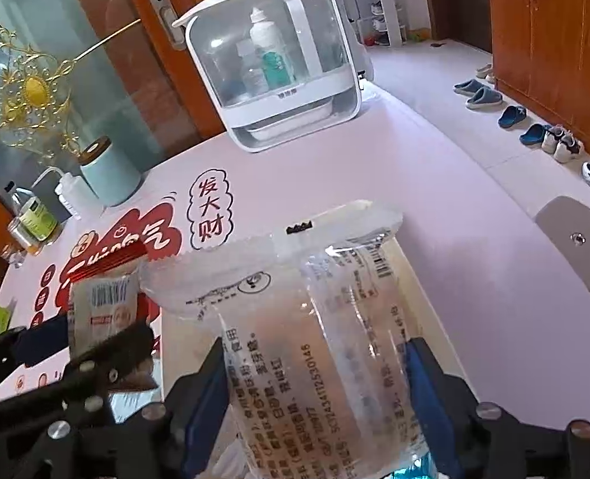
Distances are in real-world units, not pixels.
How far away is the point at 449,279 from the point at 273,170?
35.3cm

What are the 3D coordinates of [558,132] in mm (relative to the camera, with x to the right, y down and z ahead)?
(1328, -570, 1302)

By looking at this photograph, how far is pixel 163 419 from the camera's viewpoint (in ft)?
0.23

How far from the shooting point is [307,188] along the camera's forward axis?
0.52m

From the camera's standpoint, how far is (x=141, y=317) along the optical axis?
0.16 m

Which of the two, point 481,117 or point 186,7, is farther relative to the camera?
point 481,117

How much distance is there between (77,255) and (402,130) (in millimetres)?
699

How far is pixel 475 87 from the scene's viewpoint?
71.49 inches

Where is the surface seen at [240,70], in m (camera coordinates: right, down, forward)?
(-0.096, -0.289, 0.531)

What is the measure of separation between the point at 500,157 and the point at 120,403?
5.696ft

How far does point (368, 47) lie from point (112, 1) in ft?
9.48

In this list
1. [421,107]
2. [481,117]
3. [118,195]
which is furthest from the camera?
[421,107]

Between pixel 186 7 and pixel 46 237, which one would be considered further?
pixel 46 237

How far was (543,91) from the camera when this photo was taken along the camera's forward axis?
4.581 feet

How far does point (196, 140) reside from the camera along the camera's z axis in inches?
31.15

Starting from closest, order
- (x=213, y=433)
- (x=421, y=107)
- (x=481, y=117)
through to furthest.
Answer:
1. (x=213, y=433)
2. (x=481, y=117)
3. (x=421, y=107)

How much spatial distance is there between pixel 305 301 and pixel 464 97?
7.336ft

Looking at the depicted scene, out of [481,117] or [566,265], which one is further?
[481,117]

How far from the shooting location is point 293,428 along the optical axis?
0.10 m

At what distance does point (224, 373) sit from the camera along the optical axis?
104mm

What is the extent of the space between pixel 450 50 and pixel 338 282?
309.7 cm

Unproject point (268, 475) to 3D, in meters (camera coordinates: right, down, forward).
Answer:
(-0.011, 0.081, 0.098)

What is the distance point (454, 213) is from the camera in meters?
0.40
